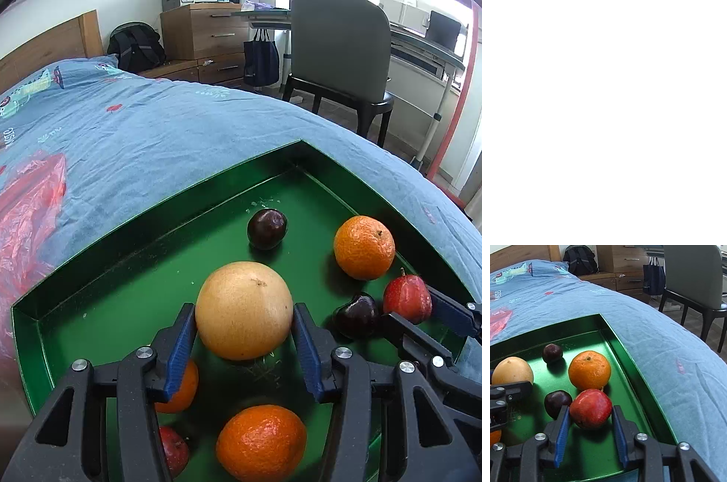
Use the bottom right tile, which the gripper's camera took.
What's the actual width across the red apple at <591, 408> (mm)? Roughly 34 millimetres
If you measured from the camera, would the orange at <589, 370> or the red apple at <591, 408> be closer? The red apple
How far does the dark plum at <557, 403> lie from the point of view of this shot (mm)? Roughly 130 millimetres
